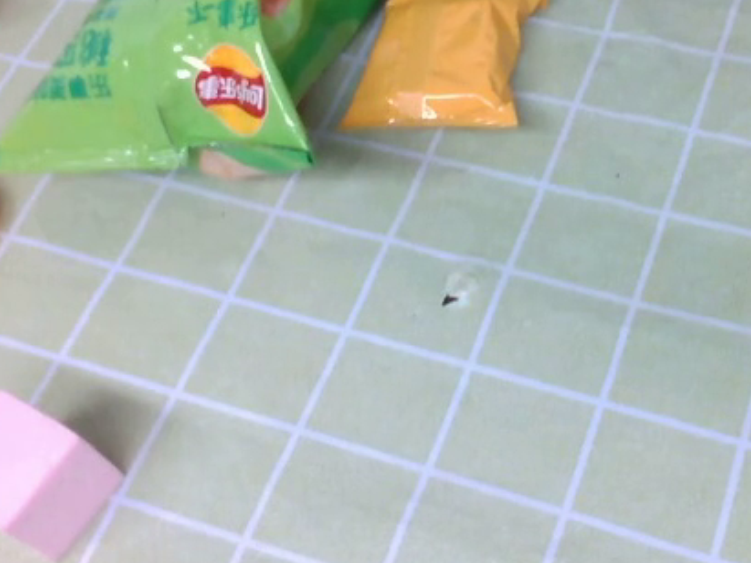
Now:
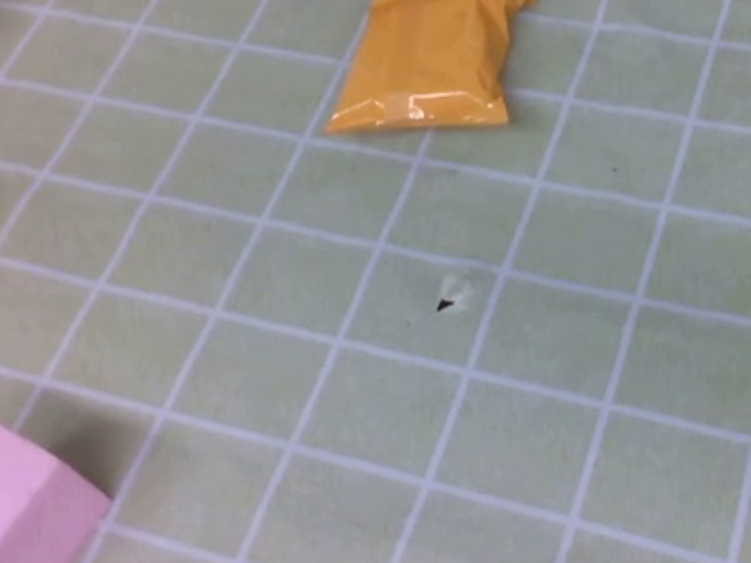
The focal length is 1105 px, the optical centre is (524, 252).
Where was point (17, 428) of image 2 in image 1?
[34, 402]
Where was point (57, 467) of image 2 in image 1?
[76, 442]
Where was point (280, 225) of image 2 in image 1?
[292, 216]
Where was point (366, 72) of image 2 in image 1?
[381, 70]
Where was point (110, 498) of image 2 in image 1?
[123, 472]
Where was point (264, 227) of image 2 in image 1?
[276, 217]
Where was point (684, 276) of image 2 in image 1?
[680, 282]
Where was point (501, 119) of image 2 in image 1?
[510, 122]
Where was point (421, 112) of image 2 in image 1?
[433, 112]
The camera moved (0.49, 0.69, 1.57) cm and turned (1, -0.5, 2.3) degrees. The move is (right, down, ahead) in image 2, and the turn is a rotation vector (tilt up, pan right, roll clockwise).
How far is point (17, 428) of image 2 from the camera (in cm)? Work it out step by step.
In image 1: (34, 402)
Lens distortion: small
With the camera's turn undone = (34, 402) rotated by (-1, 0.5, -2.3) degrees = (51, 440)
Shift in x = 51 - 17 = 34 px
Pixels from centre = 51 - 524 = -473 px
Depth = (focal length * move right - pixels from centre * move ahead) / shift = (1105 * 0.49 - (-473) * 1.57) / 34 = (541.45 - (-742.61)) / 34 = 1284.06 / 34 = 37.8 cm
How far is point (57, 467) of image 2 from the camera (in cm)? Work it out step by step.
In image 1: (76, 442)
Lens distortion: small
With the camera's turn undone = (76, 442) rotated by (-1, 0.5, -2.3) degrees = (94, 479)
Shift in x = 94 - 57 = 37 px
Pixels from centre = 94 - 524 = -430 px
Depth = (focal length * move right - pixels from centre * move ahead) / shift = (1105 * 0.49 - (-430) * 1.57) / 37 = (541.45 - (-675.1)) / 37 = 1216.55 / 37 = 32.9 cm
